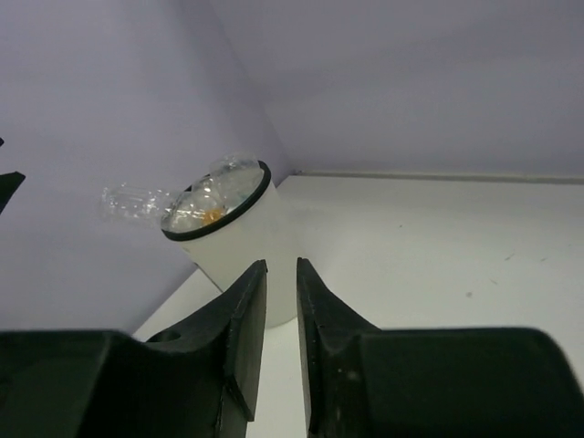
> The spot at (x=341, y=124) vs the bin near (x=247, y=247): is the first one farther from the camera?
Yes
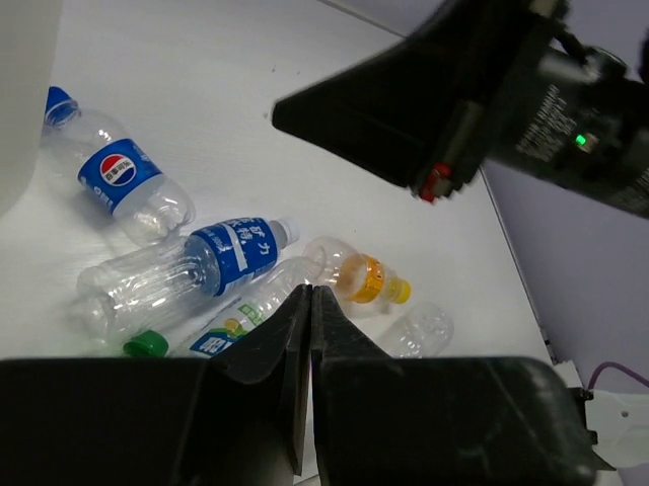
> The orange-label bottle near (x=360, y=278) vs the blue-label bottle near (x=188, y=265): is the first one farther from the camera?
Yes
